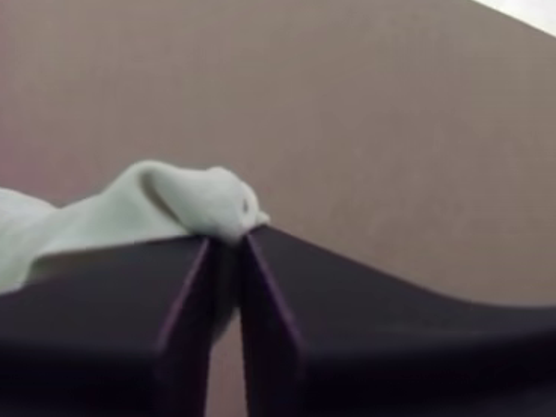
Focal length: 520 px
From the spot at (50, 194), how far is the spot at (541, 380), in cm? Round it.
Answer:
24cm
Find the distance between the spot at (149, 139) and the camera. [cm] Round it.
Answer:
26cm
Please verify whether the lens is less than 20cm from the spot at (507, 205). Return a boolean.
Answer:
false
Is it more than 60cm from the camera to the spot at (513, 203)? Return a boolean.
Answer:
false
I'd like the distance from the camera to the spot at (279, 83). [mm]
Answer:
294mm
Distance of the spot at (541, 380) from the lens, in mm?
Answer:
45mm
